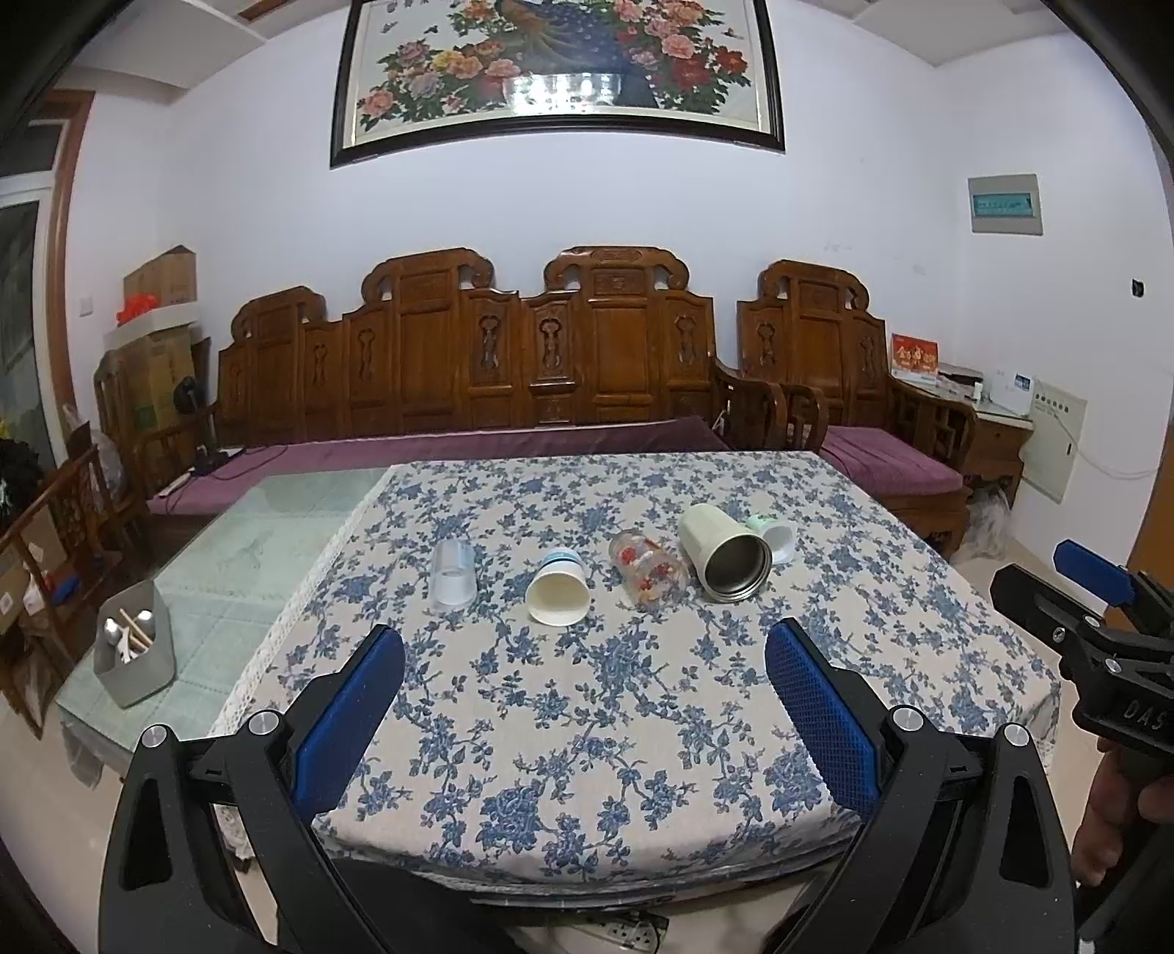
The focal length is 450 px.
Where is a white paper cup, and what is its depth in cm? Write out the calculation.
Pixel: (558, 593)
Endpoints: (532, 576), (590, 602)
Apparent span = √((590 − 532)² + (602 − 576)²) = 64 px
Real span ≈ 6.9 cm
Distance = focal length × real span / apparent span = 450 × 6.9 / 64 = 48.5 cm
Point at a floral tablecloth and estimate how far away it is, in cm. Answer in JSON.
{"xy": [588, 705], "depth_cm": 38.5}
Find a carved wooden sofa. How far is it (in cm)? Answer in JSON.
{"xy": [514, 368], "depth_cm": 154.0}
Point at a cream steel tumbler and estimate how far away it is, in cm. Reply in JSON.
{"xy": [725, 552], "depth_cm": 53.7}
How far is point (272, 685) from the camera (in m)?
0.371
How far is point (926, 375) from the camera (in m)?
1.511
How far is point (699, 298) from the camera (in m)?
1.499
